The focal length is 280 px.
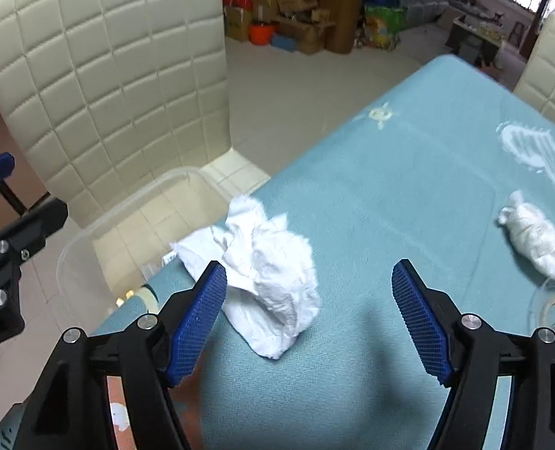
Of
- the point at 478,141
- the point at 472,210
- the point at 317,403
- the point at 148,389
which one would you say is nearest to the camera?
the point at 148,389

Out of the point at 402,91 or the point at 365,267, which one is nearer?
the point at 365,267

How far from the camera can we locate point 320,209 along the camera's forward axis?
0.594ft

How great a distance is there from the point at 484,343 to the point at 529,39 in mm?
5853

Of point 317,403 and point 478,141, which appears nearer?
point 317,403

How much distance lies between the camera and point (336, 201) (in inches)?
7.28

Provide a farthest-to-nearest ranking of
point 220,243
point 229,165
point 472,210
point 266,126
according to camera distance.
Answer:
point 266,126
point 229,165
point 472,210
point 220,243

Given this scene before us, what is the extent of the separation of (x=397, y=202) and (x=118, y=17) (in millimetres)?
424

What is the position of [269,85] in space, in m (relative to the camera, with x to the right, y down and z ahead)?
(-0.067, -0.843, 1.572)

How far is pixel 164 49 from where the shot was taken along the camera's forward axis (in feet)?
1.162

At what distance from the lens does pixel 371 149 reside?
213 millimetres

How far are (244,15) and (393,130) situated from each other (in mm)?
2189

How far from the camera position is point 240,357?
132mm

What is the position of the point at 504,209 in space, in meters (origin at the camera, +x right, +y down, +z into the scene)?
(0.174, -0.007, 0.168)

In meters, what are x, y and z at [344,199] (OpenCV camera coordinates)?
(0.045, -0.017, 0.186)

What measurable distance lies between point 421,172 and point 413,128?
0.190 feet

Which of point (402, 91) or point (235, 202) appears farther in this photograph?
point (402, 91)

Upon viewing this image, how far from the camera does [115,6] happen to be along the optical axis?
25.6 cm

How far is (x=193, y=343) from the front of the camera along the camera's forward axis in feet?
0.276

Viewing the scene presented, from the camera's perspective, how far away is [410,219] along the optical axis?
177mm

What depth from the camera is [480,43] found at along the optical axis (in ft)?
5.919

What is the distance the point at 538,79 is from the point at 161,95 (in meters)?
0.706

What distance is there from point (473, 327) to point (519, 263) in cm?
15.4
